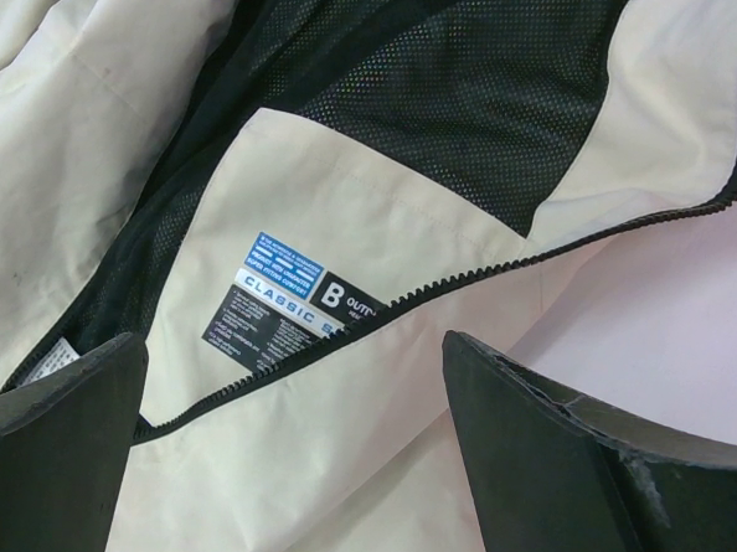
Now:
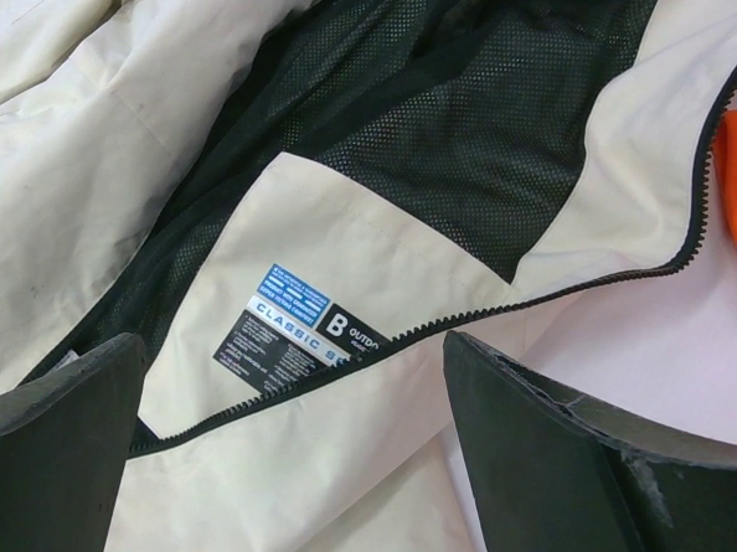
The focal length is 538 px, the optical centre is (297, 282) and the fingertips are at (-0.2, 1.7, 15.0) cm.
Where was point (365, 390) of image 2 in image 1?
[356, 366]
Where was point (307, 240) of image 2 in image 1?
[293, 203]
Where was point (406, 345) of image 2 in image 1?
[400, 313]
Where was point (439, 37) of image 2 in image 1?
out of view
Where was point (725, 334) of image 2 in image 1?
out of view
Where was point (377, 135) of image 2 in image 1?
[364, 79]
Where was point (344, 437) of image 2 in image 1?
[336, 420]
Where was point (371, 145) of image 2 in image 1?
[358, 91]
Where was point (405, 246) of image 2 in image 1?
[402, 202]
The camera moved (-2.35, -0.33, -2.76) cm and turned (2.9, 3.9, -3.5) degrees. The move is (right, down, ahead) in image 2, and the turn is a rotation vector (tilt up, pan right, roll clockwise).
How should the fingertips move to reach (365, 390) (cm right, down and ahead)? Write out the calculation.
In image 1: (356, 366)
Lens distortion: small
Without the rotation = (356, 366) rotated by (-2.9, -3.9, 3.5) degrees = (313, 396)
Parallax in x = 313 - 365 = -52 px
Pixels from centre = 313 - 297 = 16 px
Depth = (focal length · move right - pixels from centre · move ahead) / parallax = (538 · (-2.35) - 16 · (-2.76)) / (-52) = (-1264.3 - (-44.16)) / (-52) = -1220.14 / (-52) = 23.5 cm
Right of the camera = (x - centre x) · depth / focal length = (365 - 297) · 23.5 / 538 = 3.0 cm
Down from the camera = (y - centre y) · depth / focal length = (390 - 282) · 23.5 / 538 = 4.7 cm
From the fingertips = (right, down, depth) - fingertips = (3.0, 4.7, 23.5) - (-0.2, 1.7, 15.0) = (3.2, 3.0, 8.5) cm
Between the fingers? no
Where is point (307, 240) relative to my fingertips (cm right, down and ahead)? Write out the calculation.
In image 1: (293, 203)
Lens distortion: small
Without the rotation = (293, 203) rotated by (-2.9, -3.9, 3.5) degrees = (260, 229)
Parallax in x = 260 - 307 = -47 px
Pixels from centre = 260 - 297 = -37 px
Depth = (focal length · move right - pixels from centre · move ahead) / parallax = (538 · (-2.35) - (-37) · (-2.76)) / (-47) = (-1264.3 - 102.12) / (-47) = -1366.42 / (-47) = 29.1 cm
Right of the camera = (x - centre x) · depth / focal length = (307 - 297) · 29.1 / 538 = 0.5 cm
Down from the camera = (y - centre y) · depth / focal length = (240 - 282) · 29.1 / 538 = -2.3 cm
From the fingertips = (right, down, depth) - fingertips = (0.5, -2.3, 29.1) - (-0.2, 1.7, 15.0) = (0.7, -4.0, 14.1) cm
Between the fingers? no
